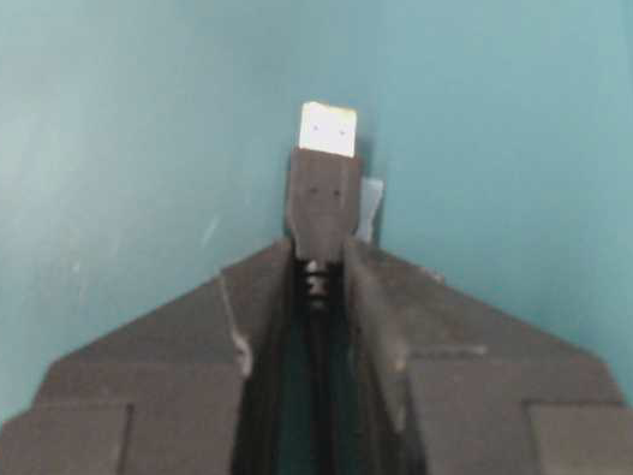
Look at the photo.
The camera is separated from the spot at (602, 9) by 18 cm.
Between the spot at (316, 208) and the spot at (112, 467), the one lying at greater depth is the spot at (316, 208).
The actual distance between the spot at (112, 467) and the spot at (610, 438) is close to 4 cm.
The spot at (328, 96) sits 17 cm from the camera.
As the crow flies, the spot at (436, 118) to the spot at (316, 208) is 3 cm.
